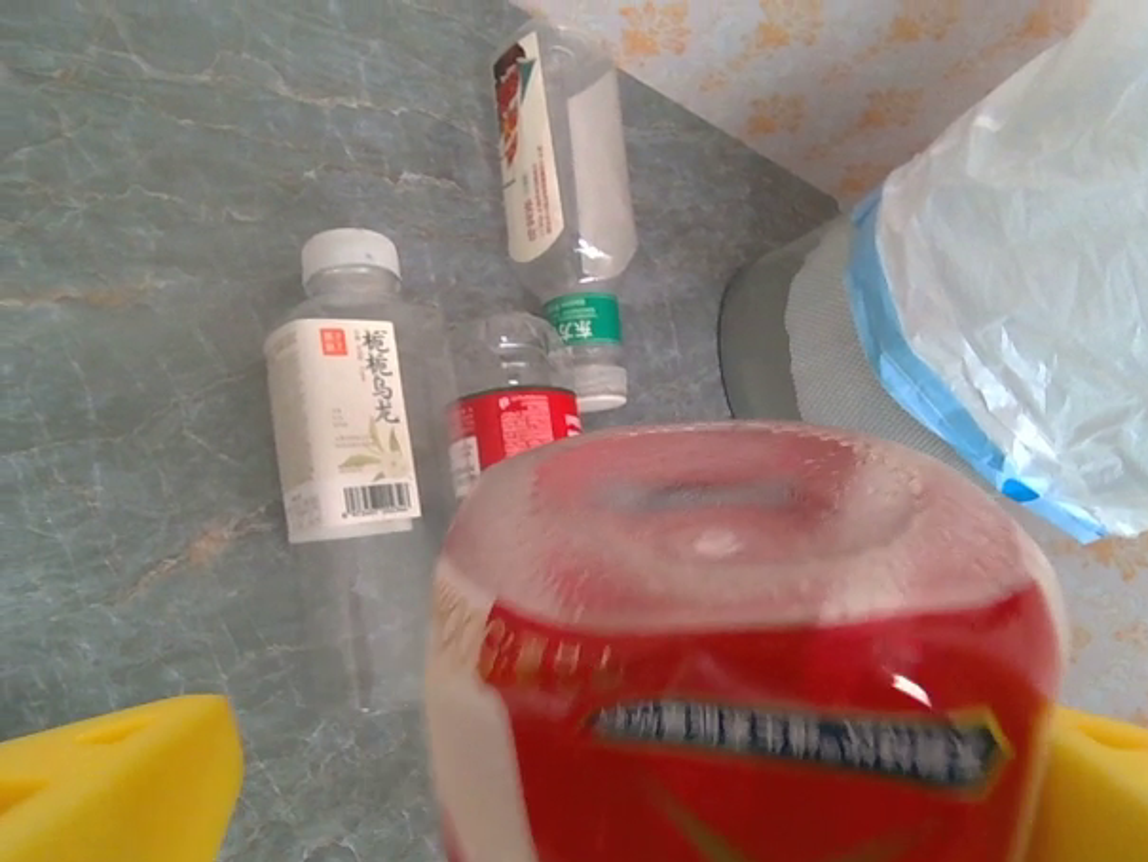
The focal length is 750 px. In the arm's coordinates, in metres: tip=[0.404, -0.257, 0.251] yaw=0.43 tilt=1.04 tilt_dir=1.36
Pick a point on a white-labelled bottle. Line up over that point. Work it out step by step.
White-labelled bottle: pixel (351, 428)
Going straight down, the gripper lands at: (126, 713)
Offset right in the picture ≈ 0.048 m
Offset up in the picture ≈ 0.101 m
Picture right, in the arm's axes = (cos(yaw), sin(yaw)) = (cos(0.43), sin(0.43)) = (0.909, 0.417)
Picture up, in the arm's axes = (-sin(yaw), cos(yaw)) = (-0.417, 0.909)
Move = offset right × picture right + offset up × picture up = 0.048 × (0.909, 0.417) + 0.101 × (-0.417, 0.909) = (0.002, 0.112) m
Goal = tip + move = (0.404, -0.257) + (0.002, 0.112) = (0.406, -0.145) m
Distance to move = √(0.002² + 0.112²) = 0.112 m
Lined up before the move (within 0.02 m)? 0.112 ≥ 0.02, so no
